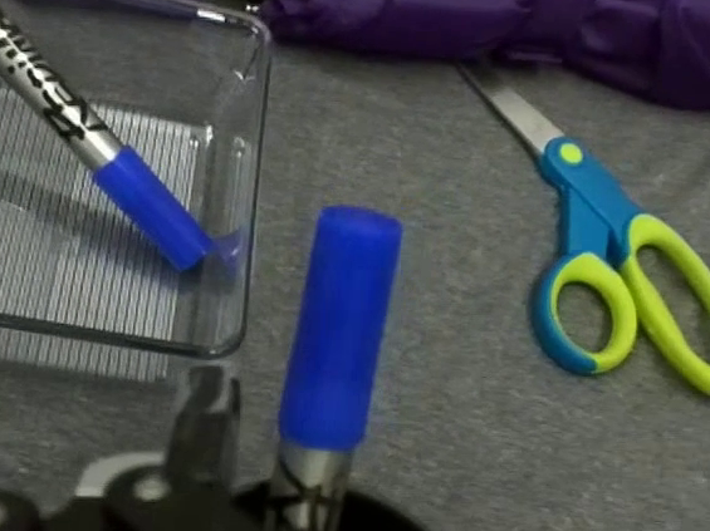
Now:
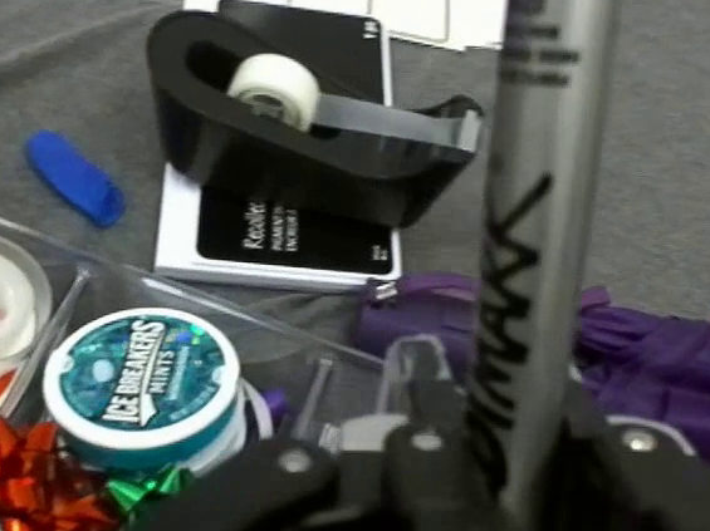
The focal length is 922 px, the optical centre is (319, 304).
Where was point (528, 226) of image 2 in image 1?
moved
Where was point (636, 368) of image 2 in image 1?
out of view
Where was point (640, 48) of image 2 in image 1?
out of view
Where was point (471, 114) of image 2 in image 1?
out of view
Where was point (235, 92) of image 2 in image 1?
out of view
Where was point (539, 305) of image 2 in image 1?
moved
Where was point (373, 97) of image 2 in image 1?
out of view
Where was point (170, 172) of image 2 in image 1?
out of view
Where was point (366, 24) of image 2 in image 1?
out of view
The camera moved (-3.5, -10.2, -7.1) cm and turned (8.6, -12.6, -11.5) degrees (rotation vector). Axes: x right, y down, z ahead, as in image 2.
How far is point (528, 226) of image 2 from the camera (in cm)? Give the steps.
Match in image 1: it moved, so can't triangulate
Depth ≈ 12.4 cm
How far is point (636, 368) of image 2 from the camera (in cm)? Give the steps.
Match in image 1: out of view, so can't triangulate
Depth ≈ 43.0 cm
